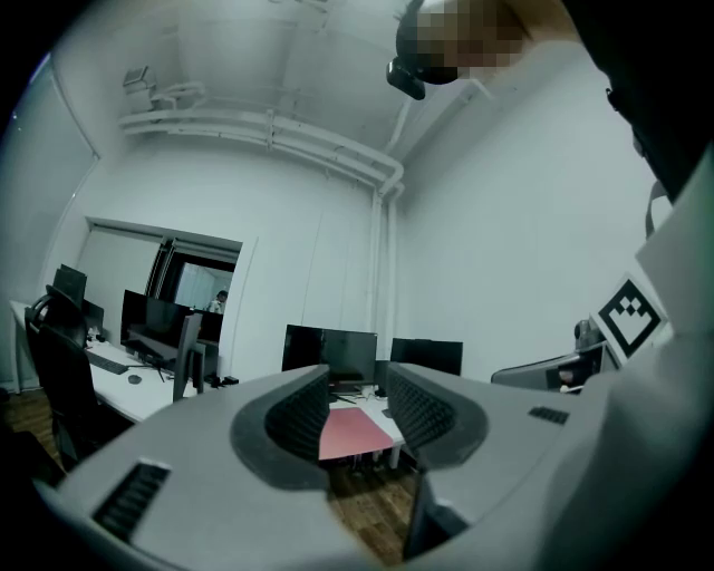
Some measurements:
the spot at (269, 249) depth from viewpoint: 1.2m
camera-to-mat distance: 0.6m
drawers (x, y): Drawers not visible
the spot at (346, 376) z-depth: 1.0m
